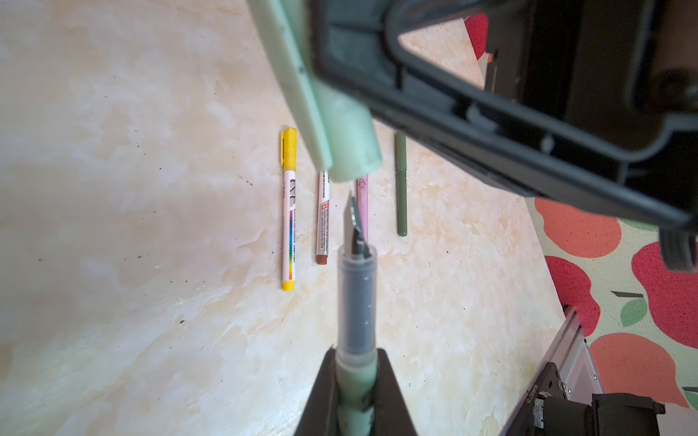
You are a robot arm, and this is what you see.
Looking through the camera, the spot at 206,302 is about 193 millimeters away.
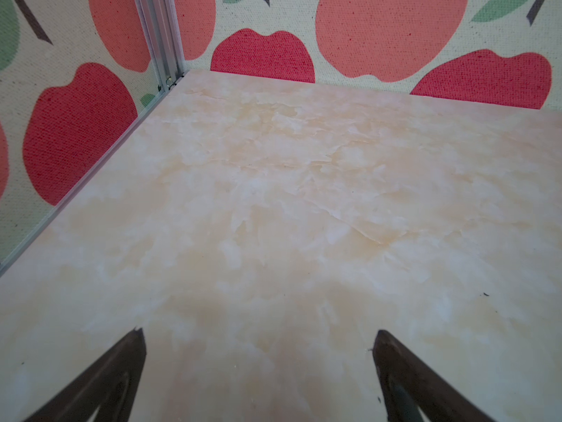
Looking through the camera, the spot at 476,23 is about 336 millimeters away.
